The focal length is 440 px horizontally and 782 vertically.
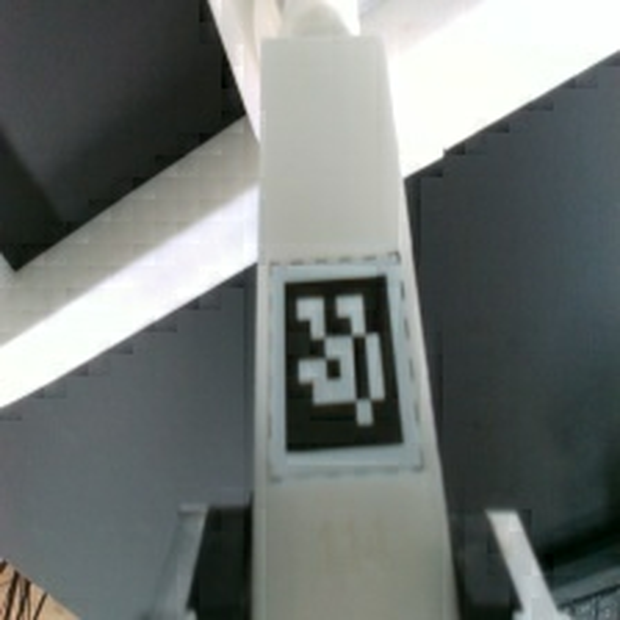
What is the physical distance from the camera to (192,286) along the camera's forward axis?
18.4cm

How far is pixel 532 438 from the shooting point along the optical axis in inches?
11.93

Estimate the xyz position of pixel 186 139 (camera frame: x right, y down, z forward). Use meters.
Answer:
(-0.055, -0.040, 0.190)

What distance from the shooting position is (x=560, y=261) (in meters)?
0.232

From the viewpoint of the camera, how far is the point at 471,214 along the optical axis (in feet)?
0.704

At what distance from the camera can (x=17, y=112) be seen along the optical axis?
0.592 feet

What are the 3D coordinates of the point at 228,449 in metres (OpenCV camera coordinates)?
(-0.058, 0.054, 0.292)

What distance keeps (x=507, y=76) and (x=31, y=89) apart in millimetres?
183

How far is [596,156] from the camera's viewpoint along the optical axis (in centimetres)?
20.3

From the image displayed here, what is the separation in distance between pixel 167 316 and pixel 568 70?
7.64 inches

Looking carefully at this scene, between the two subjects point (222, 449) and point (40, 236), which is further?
point (222, 449)

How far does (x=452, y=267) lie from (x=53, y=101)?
0.189m

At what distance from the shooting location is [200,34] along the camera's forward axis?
6.71 inches

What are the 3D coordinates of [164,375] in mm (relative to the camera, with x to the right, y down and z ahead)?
(-88, 23, 257)

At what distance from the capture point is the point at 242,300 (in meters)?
0.233

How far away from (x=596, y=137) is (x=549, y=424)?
0.445ft

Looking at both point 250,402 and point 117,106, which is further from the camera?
point 250,402

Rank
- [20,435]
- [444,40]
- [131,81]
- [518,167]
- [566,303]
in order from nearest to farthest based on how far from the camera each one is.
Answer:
[444,40] → [131,81] → [518,167] → [566,303] → [20,435]

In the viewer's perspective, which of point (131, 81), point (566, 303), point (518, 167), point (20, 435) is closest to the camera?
point (131, 81)

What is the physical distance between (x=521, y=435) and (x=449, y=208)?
13.9cm

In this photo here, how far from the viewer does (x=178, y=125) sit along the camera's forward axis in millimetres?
187

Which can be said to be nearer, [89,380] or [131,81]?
[131,81]

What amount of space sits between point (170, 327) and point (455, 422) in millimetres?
183
